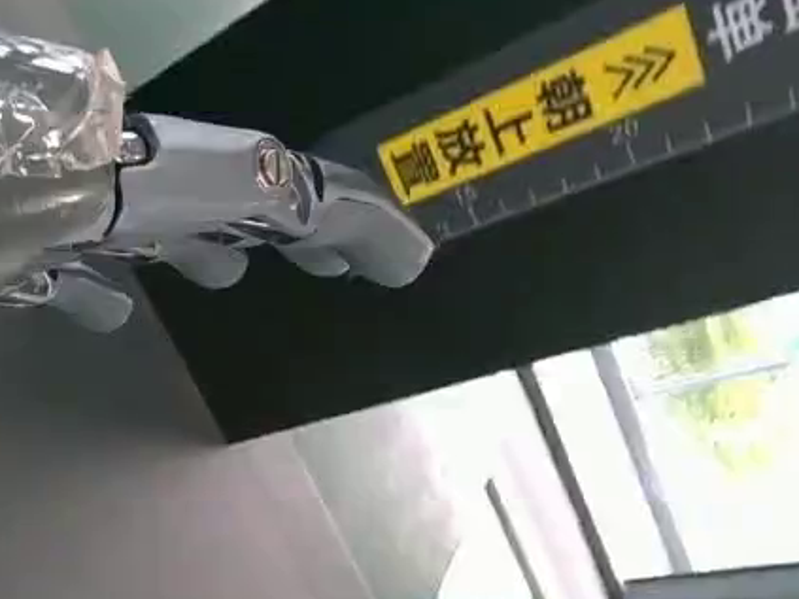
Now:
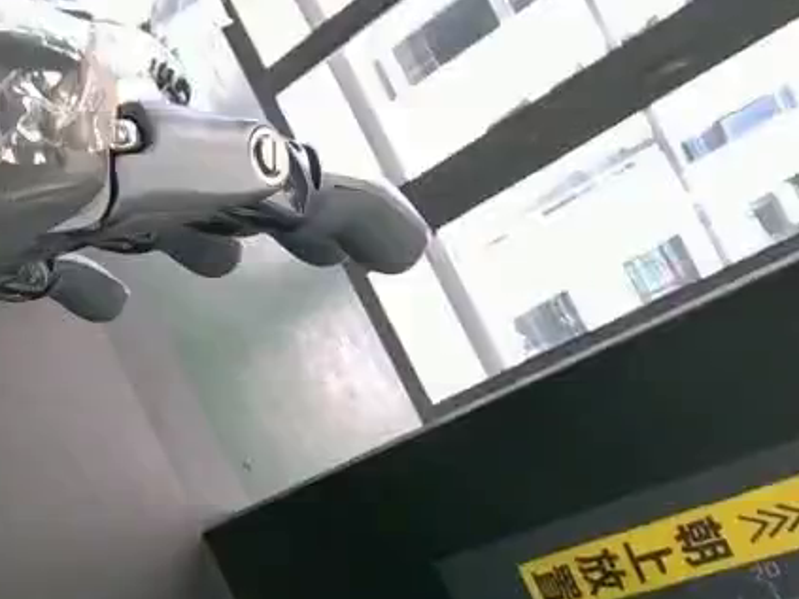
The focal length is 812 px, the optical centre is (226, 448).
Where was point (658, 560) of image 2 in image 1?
[518, 127]
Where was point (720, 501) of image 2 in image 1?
[587, 49]
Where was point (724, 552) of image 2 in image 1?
[585, 113]
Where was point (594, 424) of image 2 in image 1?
out of view
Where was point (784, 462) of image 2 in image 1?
out of view
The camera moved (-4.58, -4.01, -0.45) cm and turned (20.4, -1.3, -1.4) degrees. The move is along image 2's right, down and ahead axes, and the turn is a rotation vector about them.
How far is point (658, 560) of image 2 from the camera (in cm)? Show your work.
In image 1: (518, 127)
Lens distortion: small
Without the rotation = (518, 127) rotated by (-20.4, 1.3, 1.4) degrees = (522, 437)
Parallax in x = 522 - 658 = -136 px
Pixels from centre = 522 - 226 = 296 px
Depth = (focal length · move right - pixels from centre · move ahead) / parallax = (812 · (-4.58) - 296 · (-0.45)) / (-136) = (-3718.96 - (-133.2)) / (-136) = -3585.76 / (-136) = 26.4 cm
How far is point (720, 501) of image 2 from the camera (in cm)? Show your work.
In image 1: (587, 49)
Lens distortion: small
Without the rotation = (587, 49) rotated by (-20.4, 1.3, 1.4) degrees = (579, 372)
Parallax in x = 579 - 720 = -141 px
Pixels from centre = 579 - 226 = 353 px
Depth = (focal length · move right - pixels from centre · move ahead) / parallax = (812 · (-4.58) - 353 · (-0.45)) / (-141) = (-3718.96 - (-158.85)) / (-141) = -3560.11 / (-141) = 25.2 cm
